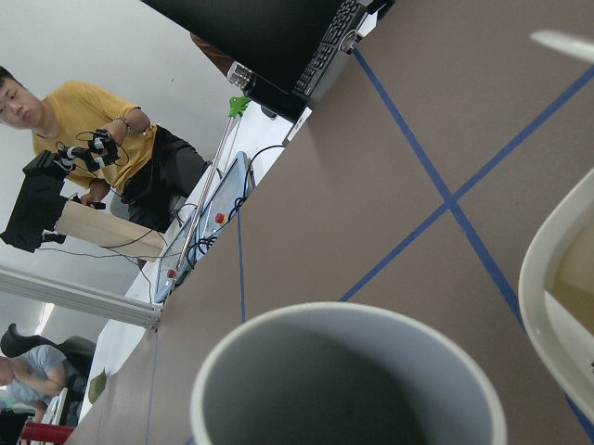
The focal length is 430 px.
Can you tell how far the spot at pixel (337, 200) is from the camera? about 0.613 metres
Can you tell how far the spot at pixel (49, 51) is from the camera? about 2.424 metres
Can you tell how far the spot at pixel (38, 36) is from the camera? about 2.363 metres
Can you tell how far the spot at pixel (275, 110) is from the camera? about 0.950 metres
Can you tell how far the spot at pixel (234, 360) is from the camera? about 0.141 metres
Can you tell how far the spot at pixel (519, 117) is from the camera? about 0.404 metres
